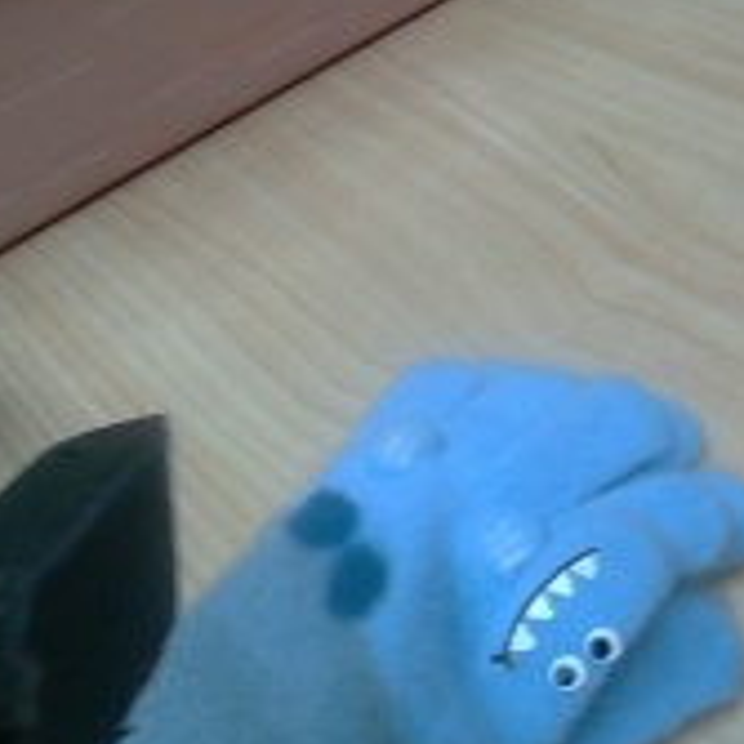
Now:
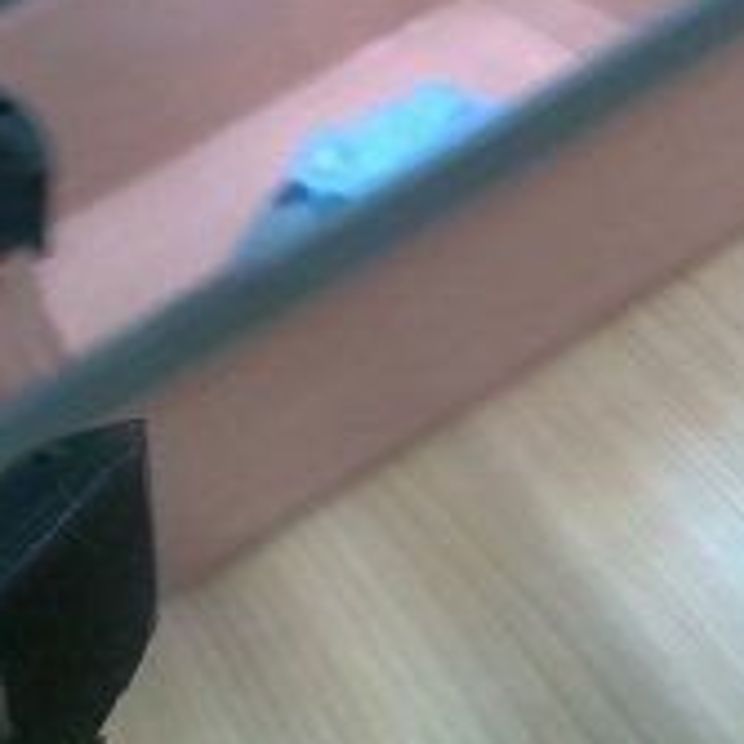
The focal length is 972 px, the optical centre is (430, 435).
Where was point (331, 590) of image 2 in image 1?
[62, 276]
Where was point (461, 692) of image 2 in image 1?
[172, 320]
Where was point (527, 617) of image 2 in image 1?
[231, 266]
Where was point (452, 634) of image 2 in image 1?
[166, 287]
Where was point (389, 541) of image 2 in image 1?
[114, 237]
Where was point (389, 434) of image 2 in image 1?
[112, 153]
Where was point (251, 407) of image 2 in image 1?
out of view
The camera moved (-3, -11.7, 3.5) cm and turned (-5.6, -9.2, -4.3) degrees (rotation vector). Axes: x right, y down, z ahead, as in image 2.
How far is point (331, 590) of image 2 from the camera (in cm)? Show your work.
Same point in image 1: (62, 276)
Lens distortion: small
With the camera's turn undone = (62, 276) rotated by (5.6, 9.2, 4.3) degrees = (242, 165)
Disparity in y = 165 - 590 = -425 px
Pixels from centre = 165 - 435 = -270 px
Depth = (focal length * move down - pixels from centre * move ahead) / disparity = (972 * (-11.7) - (-270) * 3.5) / (-425) = (-11372.4 - (-945)) / (-425) = -10427.4 / (-425) = 24.5 cm
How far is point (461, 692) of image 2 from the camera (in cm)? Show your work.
Same point in image 1: (172, 320)
Lens distortion: small
With the camera's turn undone = (172, 320) rotated by (5.6, 9.2, 4.3) degrees = (343, 214)
Disparity in y = 214 - 692 = -478 px
Pixels from centre = 214 - 435 = -221 px
Depth = (focal length * move down - pixels from centre * move ahead) / disparity = (972 * (-11.7) - (-221) * 3.5) / (-478) = (-11372.4 - (-773.5)) / (-478) = -10598.9 / (-478) = 22.2 cm
